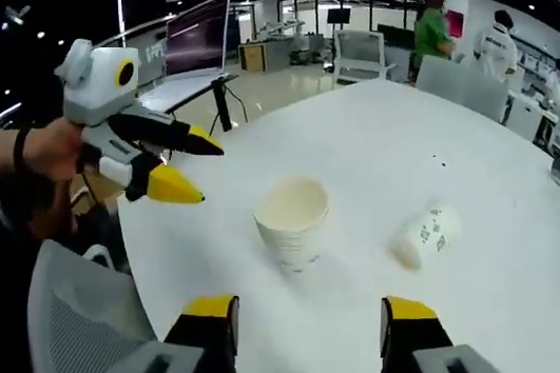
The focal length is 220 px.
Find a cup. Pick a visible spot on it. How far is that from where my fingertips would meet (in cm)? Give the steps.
Where the fingertips would meet: pixel (326, 281), depth ≈ 12.8 cm
Cup: pixel (291, 213), depth ≈ 20.6 cm
Ahead = object depth - fingertip depth = 20.6 - 12.8 = 7.8 cm
Right of the fingertips ≈ -2.6 cm
Down from the fingertips ≈ -3.5 cm
Straight-line distance = sqrt(ahead^2 + right^2 + down^2) = sqrt(7.8^2 + (-2.6)^2 + (-3.5)^2) = 8.9 cm
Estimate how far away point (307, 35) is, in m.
4.316
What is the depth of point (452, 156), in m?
0.461
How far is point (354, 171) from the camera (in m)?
0.424
